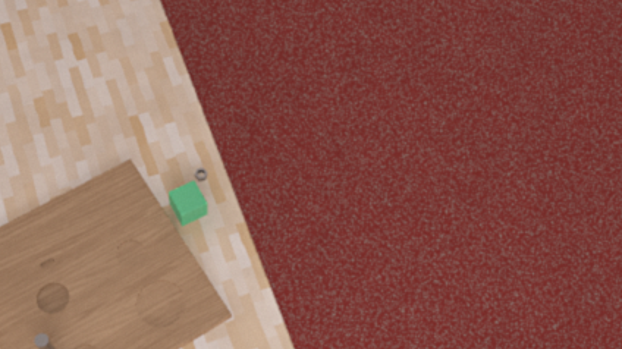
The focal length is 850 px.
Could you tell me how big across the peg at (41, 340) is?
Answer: Roughly 1.3 centimetres.
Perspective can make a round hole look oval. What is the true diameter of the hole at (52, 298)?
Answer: Roughly 3.4 centimetres.
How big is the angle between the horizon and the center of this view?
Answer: Roughly 63°.
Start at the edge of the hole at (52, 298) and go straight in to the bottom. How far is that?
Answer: Roughly 0.8 centimetres.
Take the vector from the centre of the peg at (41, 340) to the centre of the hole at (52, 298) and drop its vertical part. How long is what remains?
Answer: Roughly 6.3 centimetres.
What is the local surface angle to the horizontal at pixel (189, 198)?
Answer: Roughly 0°.
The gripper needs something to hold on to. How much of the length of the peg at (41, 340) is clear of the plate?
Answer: Roughly 6.5 centimetres.
